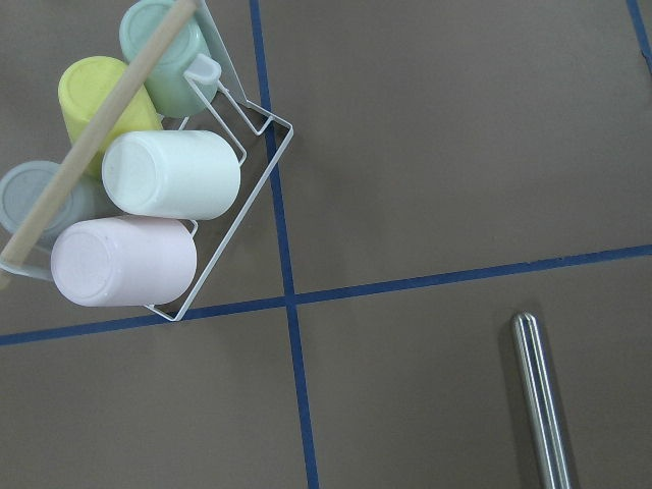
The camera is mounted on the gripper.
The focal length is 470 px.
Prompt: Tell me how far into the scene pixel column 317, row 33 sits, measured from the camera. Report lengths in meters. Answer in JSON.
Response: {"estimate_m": 0.508}

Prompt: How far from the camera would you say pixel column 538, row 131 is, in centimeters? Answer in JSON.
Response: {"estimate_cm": 48.1}

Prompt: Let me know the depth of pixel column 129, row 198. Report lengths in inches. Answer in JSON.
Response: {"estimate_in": 12.9}

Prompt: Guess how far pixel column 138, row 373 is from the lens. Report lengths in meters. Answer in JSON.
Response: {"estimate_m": 0.457}

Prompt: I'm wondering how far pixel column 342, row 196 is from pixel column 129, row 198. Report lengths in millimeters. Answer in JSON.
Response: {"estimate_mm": 215}

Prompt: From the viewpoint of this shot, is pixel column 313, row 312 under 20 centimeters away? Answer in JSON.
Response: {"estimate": false}

